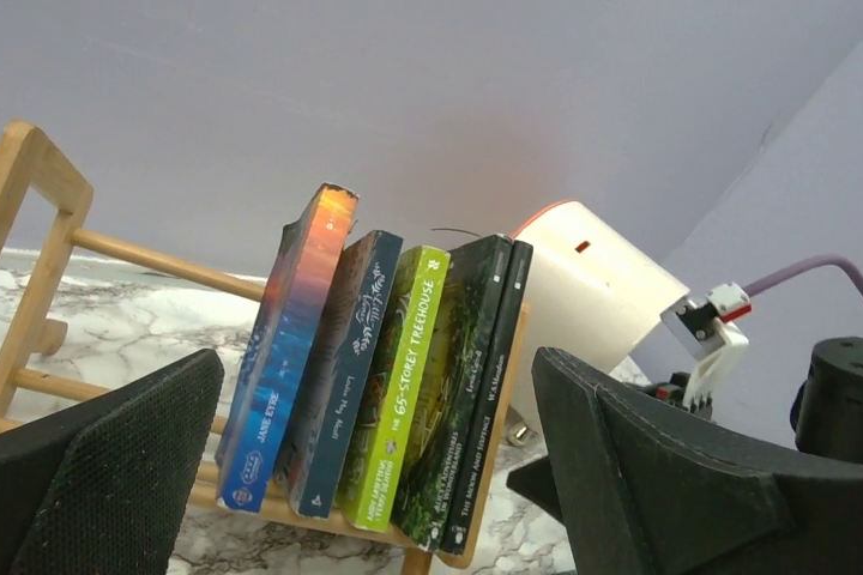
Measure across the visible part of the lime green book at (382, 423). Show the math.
Physical size ≈ 19.4 cm
Opposite edges: (358, 528), (423, 246)
Apparent size = √((423 − 358)² + (528 − 246)²) = 289 px
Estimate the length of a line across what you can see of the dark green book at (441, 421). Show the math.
Physical size ≈ 21.6 cm
Opposite edges: (414, 543), (483, 238)
Apparent size = √((483 − 414)² + (543 − 238)²) = 313 px
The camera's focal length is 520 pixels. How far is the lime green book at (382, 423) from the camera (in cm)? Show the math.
Depth = focal length × physical size ÷ apparent size = 520 × 19.4 ÷ 289 = 34.9 cm
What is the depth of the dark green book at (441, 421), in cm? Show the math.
Depth = focal length × physical size ÷ apparent size = 520 × 21.6 ÷ 313 = 35.9 cm
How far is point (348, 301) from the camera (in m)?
0.372
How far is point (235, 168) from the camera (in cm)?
56.6
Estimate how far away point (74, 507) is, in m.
0.080
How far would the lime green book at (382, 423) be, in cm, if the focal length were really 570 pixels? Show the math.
Depth = focal length × physical size ÷ apparent size = 570 × 19.4 ÷ 289 = 38.3 cm
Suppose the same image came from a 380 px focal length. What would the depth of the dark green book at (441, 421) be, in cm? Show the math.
Depth = focal length × physical size ÷ apparent size = 380 × 21.6 ÷ 313 = 26.2 cm
